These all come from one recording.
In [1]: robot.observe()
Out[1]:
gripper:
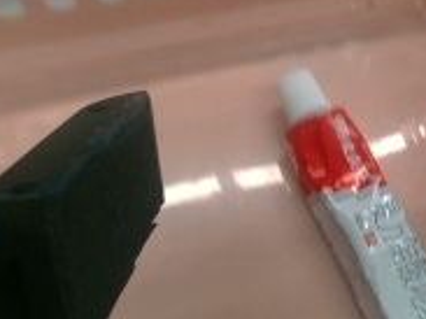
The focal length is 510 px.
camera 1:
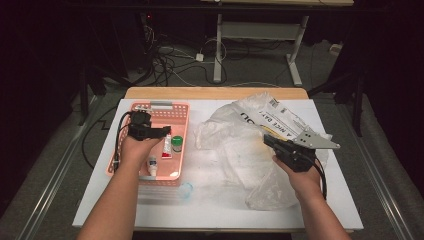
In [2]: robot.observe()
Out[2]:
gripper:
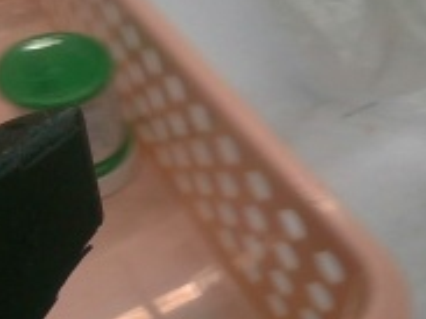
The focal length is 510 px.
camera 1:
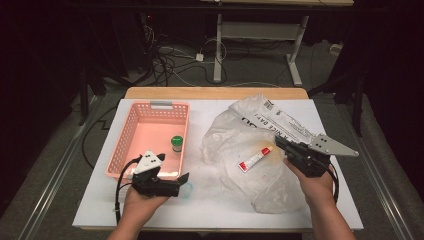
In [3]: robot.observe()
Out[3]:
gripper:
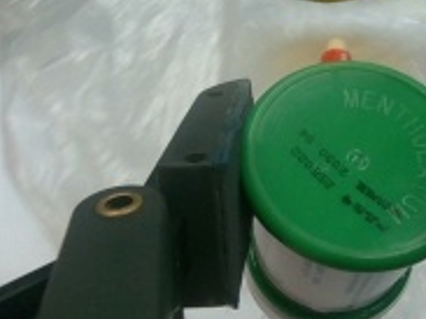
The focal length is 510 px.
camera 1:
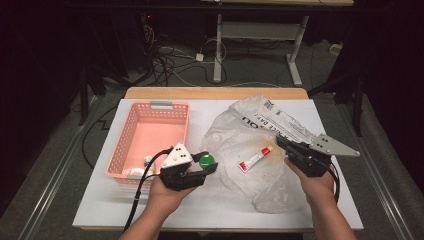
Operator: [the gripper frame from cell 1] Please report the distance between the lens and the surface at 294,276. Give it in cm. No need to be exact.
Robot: About 15 cm.
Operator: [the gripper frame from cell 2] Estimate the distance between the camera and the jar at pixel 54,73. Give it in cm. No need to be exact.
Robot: About 19 cm.
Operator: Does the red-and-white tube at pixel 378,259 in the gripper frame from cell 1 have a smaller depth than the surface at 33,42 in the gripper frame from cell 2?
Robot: Yep.
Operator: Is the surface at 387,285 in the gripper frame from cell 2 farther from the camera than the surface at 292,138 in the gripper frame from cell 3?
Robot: Yep.
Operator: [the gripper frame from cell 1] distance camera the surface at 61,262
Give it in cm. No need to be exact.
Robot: About 7 cm.
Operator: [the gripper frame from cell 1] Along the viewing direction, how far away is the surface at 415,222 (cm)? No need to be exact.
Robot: About 16 cm.
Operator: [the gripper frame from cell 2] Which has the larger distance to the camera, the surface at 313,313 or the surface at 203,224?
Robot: The surface at 203,224.
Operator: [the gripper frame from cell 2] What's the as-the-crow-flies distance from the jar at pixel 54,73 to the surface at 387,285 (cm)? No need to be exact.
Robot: About 14 cm.
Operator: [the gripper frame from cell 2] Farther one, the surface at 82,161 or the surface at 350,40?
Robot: The surface at 350,40.
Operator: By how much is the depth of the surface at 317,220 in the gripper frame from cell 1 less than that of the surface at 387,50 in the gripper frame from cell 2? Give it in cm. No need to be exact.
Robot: 12 cm.
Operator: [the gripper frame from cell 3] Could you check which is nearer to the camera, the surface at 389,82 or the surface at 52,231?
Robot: The surface at 389,82.
